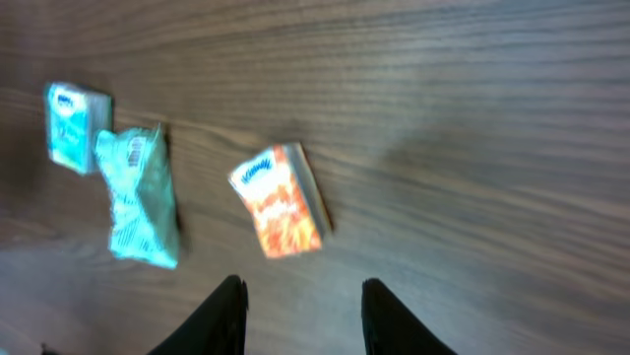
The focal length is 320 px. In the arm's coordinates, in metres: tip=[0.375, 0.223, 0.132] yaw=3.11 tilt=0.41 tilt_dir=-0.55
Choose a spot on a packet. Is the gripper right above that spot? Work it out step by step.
Packet: pixel (272, 180)
Spot straight below the gripper: (383, 184)
Error right in the image ≈ -0.070 m
Error up in the image ≈ 0.002 m
Image right, in the arm's axes = (cos(yaw), sin(yaw)) = (cos(3.11), sin(3.11)) = (-1.000, 0.032)
Image up, in the arm's axes = (-sin(yaw), cos(yaw)) = (-0.032, -1.000)
Move = error right × image right + error up × image up = -0.070 × (-1.000, 0.032) + 0.002 × (-0.032, -1.000) = (0.070, -0.004) m
New position = tip + move = (0.375, 0.223) + (0.070, -0.004) = (0.445, 0.219) m
Length of the move = √(0.070² + (-0.004)²) = 0.070 m
Lined up (within 0.02 m)? 0.070 ≥ 0.02, so no
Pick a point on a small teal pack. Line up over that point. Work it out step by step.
Small teal pack: pixel (77, 106)
Spot straight below the gripper: (383, 184)
Error right in the image ≈ -0.266 m
Error up in the image ≈ 0.050 m
Image right, in the arm's axes = (cos(yaw), sin(yaw)) = (cos(3.11), sin(3.11)) = (-1.000, 0.032)
Image up, in the arm's axes = (-sin(yaw), cos(yaw)) = (-0.032, -1.000)
Move = error right × image right + error up × image up = -0.266 × (-1.000, 0.032) + 0.050 × (-0.032, -1.000) = (0.264, -0.059) m
New position = tip + move = (0.375, 0.223) + (0.264, -0.059) = (0.639, 0.164) m
Length of the move = √(0.264² + (-0.059)²) = 0.271 m
Lined up before moving (within 0.02 m)? 0.271 ≥ 0.02, so no
